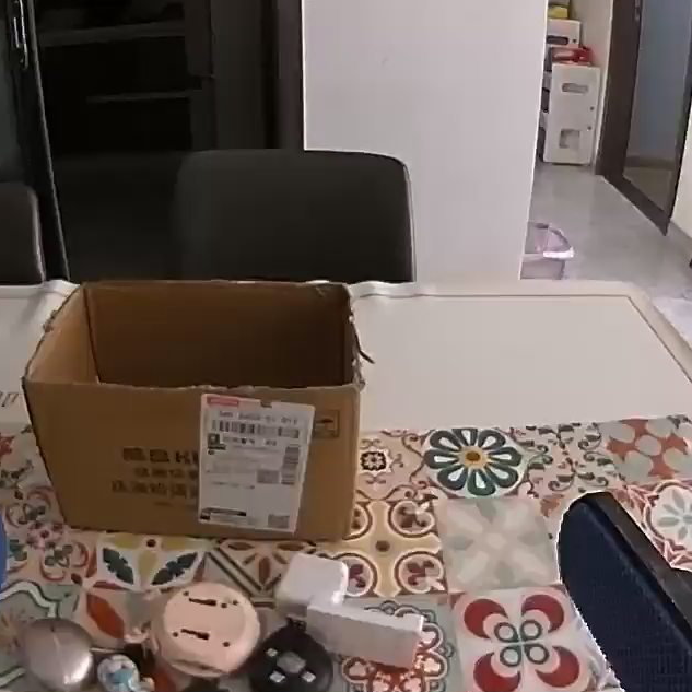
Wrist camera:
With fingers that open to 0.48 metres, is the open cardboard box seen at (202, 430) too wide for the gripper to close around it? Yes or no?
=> no
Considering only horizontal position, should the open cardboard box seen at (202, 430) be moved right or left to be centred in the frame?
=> right
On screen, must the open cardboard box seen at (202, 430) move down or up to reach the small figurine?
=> down
